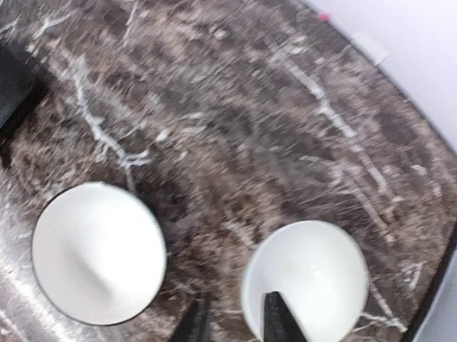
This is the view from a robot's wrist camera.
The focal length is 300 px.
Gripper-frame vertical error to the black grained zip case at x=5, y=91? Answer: 4.2 cm up
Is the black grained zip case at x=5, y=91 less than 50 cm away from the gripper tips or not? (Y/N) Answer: Y
